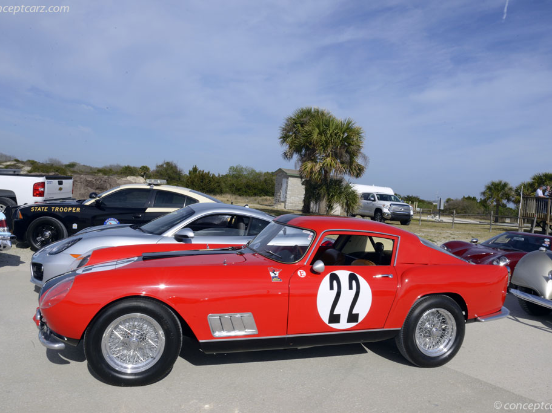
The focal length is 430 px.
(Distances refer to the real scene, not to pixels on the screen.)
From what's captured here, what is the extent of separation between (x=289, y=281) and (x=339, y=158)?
52.5 feet

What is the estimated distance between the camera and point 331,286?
4114mm

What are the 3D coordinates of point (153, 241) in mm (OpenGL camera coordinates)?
(-1681, -483, -5949)

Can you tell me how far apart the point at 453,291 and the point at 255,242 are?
220 centimetres

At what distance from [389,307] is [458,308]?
0.81m

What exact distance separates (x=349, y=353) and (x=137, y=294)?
2410 millimetres

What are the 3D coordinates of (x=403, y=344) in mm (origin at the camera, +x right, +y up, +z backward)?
(1281, -1390, -4323)

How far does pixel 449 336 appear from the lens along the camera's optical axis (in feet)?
14.9

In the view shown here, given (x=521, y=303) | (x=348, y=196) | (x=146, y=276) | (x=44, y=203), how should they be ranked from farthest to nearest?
(x=348, y=196) → (x=44, y=203) → (x=521, y=303) → (x=146, y=276)

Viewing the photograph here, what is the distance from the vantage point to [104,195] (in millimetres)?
9457

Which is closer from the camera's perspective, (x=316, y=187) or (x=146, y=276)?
(x=146, y=276)

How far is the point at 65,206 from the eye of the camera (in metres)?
9.16

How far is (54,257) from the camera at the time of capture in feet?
18.7

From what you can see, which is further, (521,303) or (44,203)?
(44,203)

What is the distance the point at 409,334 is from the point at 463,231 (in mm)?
17687

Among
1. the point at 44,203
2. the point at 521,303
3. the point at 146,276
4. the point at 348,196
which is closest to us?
the point at 146,276

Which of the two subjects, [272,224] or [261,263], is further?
[272,224]

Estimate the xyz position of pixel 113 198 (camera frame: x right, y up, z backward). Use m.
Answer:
(-3.51, 0.18, -9.38)

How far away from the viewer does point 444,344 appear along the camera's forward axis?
453 cm

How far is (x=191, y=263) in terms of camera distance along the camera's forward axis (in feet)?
13.3

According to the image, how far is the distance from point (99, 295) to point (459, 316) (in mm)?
3518

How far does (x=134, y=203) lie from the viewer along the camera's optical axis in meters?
9.43

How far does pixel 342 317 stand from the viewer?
4.14m
